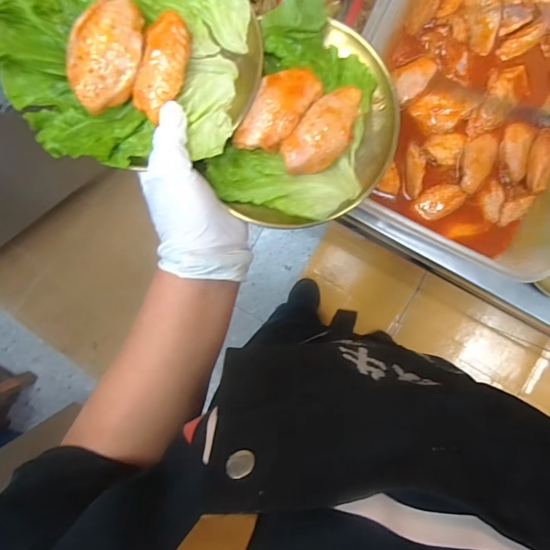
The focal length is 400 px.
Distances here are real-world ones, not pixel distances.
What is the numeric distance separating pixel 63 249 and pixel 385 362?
3.933 ft

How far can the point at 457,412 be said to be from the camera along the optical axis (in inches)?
7.86

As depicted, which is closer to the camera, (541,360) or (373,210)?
(373,210)

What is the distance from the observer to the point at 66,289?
1.290m

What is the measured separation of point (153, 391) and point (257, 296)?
995 millimetres

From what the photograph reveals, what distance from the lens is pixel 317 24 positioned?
30.3 centimetres

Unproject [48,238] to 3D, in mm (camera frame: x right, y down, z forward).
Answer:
(-650, -112, 1250)

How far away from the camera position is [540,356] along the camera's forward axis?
1253 mm

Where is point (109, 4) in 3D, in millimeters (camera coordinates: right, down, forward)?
(-115, -193, 295)

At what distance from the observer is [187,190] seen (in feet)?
0.929

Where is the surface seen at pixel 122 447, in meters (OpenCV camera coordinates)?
(-0.103, 0.119, 0.295)

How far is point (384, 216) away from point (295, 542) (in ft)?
1.190

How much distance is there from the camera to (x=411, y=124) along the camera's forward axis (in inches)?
16.72

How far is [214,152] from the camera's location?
11.72 inches

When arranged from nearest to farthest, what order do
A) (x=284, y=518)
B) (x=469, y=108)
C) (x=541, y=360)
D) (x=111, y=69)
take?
1. (x=284, y=518)
2. (x=111, y=69)
3. (x=469, y=108)
4. (x=541, y=360)

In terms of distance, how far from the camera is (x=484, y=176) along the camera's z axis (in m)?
0.420

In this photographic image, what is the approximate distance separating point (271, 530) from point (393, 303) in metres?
1.191

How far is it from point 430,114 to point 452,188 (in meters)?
0.084

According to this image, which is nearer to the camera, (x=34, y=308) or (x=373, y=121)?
(x=373, y=121)

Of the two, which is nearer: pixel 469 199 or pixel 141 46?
pixel 141 46

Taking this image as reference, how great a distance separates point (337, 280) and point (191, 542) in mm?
1173

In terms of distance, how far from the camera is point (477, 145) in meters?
0.417

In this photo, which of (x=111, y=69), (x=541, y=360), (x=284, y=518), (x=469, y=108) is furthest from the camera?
(x=541, y=360)
